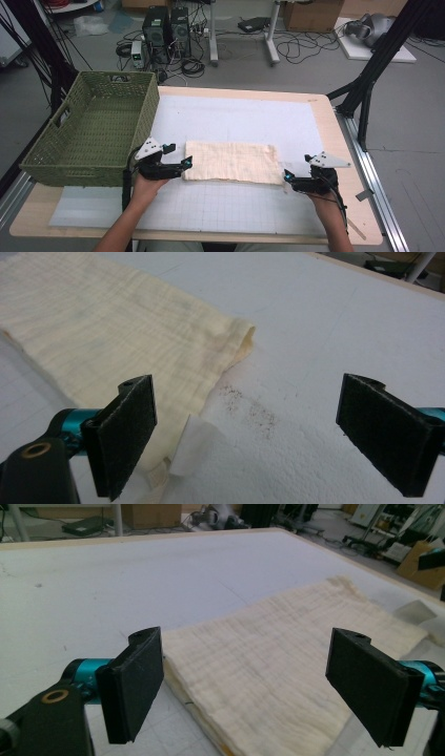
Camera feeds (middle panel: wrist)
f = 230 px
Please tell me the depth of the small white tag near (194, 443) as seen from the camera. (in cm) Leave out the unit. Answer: 14.5
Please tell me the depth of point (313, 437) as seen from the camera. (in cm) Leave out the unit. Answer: 15.4
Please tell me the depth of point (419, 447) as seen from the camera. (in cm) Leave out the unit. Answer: 6.1
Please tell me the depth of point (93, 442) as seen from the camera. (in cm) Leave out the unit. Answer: 6.3
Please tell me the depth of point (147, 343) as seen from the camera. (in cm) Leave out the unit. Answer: 19.9
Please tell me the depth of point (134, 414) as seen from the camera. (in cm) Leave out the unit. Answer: 8.4
